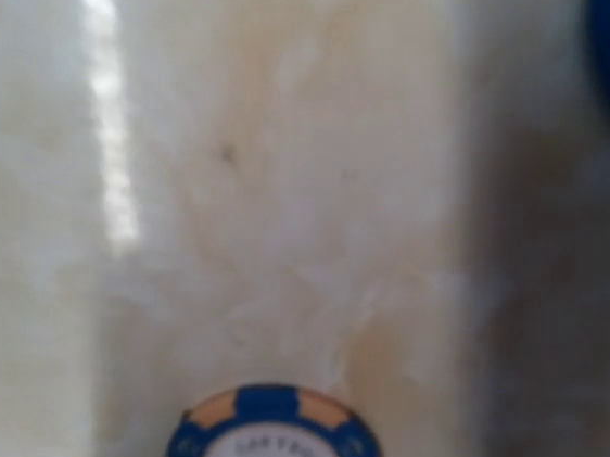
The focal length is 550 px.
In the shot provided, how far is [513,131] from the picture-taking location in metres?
0.081

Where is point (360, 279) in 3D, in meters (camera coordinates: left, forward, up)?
(-0.009, 0.087, -0.008)

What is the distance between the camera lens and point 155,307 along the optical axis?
89 mm

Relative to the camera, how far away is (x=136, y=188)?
8.4cm

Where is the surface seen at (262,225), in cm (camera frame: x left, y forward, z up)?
(0.7, 8.5, 0.1)

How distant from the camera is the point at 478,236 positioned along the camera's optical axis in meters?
0.085

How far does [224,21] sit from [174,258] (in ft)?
0.123

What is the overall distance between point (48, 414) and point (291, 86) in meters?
0.074

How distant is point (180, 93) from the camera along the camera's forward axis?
0.265 feet

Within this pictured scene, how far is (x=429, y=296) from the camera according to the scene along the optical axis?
88 millimetres

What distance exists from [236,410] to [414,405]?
1.22 inches

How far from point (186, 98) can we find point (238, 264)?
2.7 centimetres

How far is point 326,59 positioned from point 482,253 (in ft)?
0.127

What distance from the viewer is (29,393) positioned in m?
0.095

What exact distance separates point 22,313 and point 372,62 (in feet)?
0.237

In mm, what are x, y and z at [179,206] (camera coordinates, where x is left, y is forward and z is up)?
(19, 85, 3)

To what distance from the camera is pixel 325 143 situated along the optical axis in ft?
0.270

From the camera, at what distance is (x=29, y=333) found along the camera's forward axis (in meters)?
0.091
